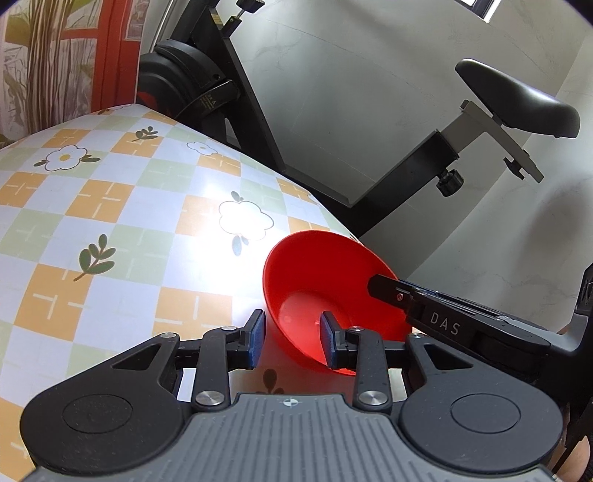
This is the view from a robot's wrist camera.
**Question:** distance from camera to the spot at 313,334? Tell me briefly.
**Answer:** I'd estimate 7.7 inches.

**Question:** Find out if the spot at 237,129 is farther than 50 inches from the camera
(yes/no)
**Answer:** No

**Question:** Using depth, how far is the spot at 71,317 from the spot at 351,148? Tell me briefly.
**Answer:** 31.2 inches

